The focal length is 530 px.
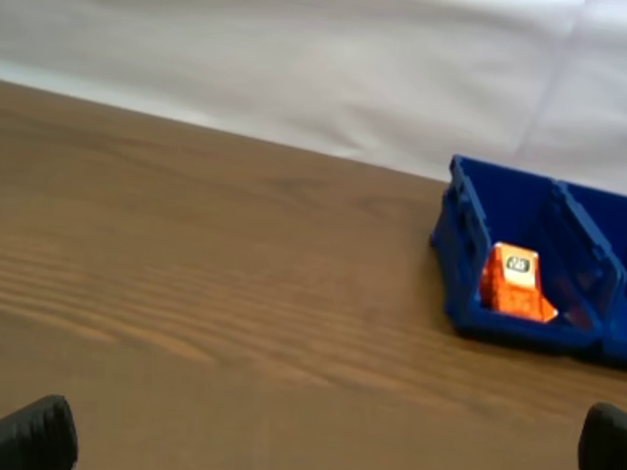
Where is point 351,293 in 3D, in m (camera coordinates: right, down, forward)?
(0.030, 0.045, 0.408)

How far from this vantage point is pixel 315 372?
331 mm

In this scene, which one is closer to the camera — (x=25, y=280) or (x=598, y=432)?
(x=598, y=432)

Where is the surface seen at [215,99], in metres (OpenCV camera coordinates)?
(-0.110, -0.153, 0.594)

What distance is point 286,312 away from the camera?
0.37 metres

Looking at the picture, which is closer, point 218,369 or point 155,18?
point 218,369

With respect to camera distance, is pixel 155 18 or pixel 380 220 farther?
pixel 155 18

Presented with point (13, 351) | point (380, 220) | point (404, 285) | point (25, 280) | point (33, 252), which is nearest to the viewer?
point (13, 351)

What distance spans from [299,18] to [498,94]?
0.22 m

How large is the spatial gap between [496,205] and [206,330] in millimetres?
292

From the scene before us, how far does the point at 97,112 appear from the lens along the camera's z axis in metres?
0.58

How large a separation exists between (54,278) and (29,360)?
0.239 feet

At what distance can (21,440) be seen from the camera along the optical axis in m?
0.09

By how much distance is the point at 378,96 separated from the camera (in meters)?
0.57

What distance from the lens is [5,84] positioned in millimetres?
595

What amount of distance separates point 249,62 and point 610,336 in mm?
430

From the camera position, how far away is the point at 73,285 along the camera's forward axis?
35.2 centimetres

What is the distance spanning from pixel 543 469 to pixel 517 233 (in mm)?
243

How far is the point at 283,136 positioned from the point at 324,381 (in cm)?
35.0

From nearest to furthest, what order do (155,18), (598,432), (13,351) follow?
(598,432) < (13,351) < (155,18)

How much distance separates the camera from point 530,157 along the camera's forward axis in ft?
1.94

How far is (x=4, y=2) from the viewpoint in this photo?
0.56 m

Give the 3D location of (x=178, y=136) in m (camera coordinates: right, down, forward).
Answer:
(-0.148, -0.108, 0.576)
